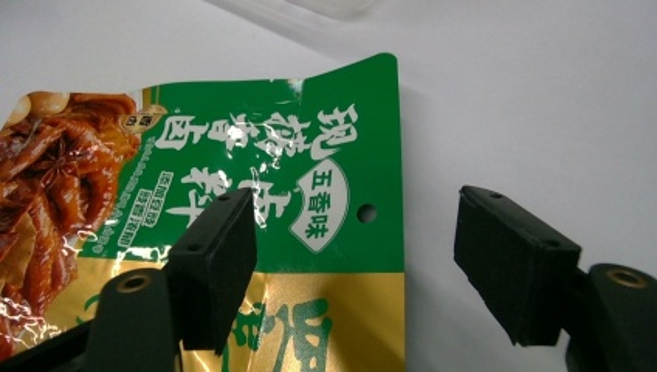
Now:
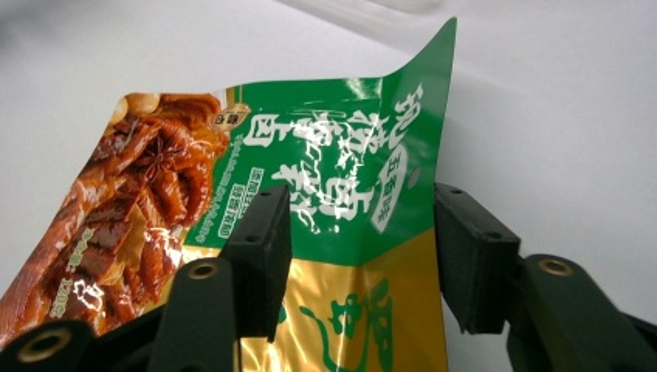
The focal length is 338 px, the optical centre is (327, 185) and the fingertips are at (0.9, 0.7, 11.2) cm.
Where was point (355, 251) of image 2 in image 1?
[267, 257]
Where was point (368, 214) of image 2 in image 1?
[282, 220]
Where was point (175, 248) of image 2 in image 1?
[67, 261]
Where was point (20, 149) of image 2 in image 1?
out of view
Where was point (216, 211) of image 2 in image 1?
[118, 218]
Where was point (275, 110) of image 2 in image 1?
[191, 112]
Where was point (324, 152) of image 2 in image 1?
[238, 154]
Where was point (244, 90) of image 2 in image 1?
[161, 91]
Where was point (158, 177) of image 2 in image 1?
[57, 183]
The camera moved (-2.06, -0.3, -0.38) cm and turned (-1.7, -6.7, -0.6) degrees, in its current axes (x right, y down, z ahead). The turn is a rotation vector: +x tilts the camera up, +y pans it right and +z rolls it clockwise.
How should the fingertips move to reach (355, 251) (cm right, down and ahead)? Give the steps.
In image 1: (267, 257)
Lens distortion: small
Corrected for the turn = (267, 257) rotated by (1.7, 6.7, 0.6) degrees = (307, 245)
Disparity in x = 307 − 355 = -48 px
Pixels from centre = 307 − 327 = -20 px
Depth = (focal length × move right − pixels from centre × move ahead) / disparity = (338 × (-2.06) − (-20) × (-0.38)) / (-48) = (-696.28 − 7.6) / (-48) = -703.88 / (-48) = 14.7 cm
Right of the camera = (x − centre x) × depth / focal length = (355 − 327) × 14.7 / 338 = 1.2 cm
Down from the camera = (y − centre y) × depth / focal length = (251 − 185) × 14.7 / 338 = 2.9 cm
From the fingertips = (right, down, depth) − fingertips = (1.2, 2.9, 14.7) − (0.9, 0.7, 11.2) = (0.3, 2.2, 3.5) cm
If I closed now, would that point be between the fingertips? no
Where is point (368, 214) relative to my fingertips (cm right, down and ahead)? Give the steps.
In image 1: (282, 220)
Lens distortion: small
Corrected for the turn = (282, 220) rotated by (1.7, 6.7, 0.6) degrees = (322, 209)
Disparity in x = 322 − 368 = -46 px
Pixels from centre = 322 − 327 = -5 px
Depth = (focal length × move right − pixels from centre × move ahead) / disparity = (338 × (-2.06) − (-5) × (-0.38)) / (-46) = (-696.28 − 1.9) / (-46) = -698.18 / (-46) = 15.2 cm
Right of the camera = (x − centre x) × depth / focal length = (368 − 327) × 15.2 / 338 = 1.8 cm
Down from the camera = (y − centre y) × depth / focal length = (214 − 185) × 15.2 / 338 = 1.3 cm
From the fingertips = (right, down, depth) − fingertips = (1.8, 1.3, 15.2) − (0.9, 0.7, 11.2) = (0.9, 0.6, 4.0) cm
If I closed now, would that point be between the fingertips? no
